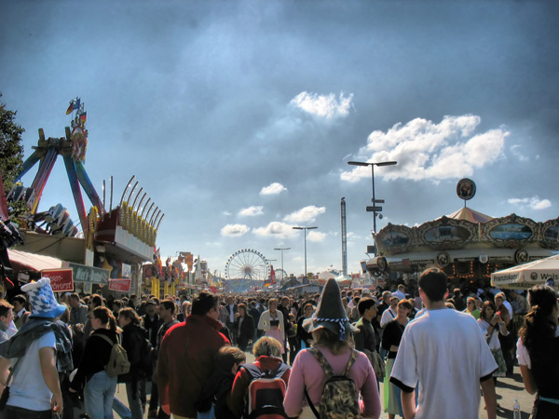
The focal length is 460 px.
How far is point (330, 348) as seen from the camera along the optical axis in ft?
10.00

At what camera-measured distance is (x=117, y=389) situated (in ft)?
28.1

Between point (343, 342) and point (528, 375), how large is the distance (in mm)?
1723

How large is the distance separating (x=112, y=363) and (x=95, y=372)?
0.66 ft

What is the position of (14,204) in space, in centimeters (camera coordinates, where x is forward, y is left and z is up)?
(2150, 1243, 24)

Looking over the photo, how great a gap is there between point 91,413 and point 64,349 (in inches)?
46.1

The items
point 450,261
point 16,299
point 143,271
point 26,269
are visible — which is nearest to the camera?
point 16,299

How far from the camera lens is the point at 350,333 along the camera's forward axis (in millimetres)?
3264

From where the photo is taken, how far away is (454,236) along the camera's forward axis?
28.5m

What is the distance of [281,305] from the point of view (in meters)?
14.1

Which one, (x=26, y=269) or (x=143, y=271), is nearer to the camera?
(x=26, y=269)

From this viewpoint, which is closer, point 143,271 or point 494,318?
point 494,318

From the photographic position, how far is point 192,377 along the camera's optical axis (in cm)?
412

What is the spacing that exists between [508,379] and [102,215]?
20.6m

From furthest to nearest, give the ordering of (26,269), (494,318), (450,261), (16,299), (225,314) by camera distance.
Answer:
(450,261)
(225,314)
(26,269)
(494,318)
(16,299)

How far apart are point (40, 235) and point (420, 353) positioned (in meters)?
23.2

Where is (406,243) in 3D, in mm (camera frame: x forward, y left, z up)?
(30500, -8459, -2262)

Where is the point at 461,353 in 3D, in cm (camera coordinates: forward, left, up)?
(296, -118, -93)

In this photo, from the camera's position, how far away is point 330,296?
3.30m

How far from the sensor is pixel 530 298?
388 centimetres

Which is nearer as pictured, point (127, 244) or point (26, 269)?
point (26, 269)

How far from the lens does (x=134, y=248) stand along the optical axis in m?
28.8

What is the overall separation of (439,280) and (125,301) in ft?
36.3
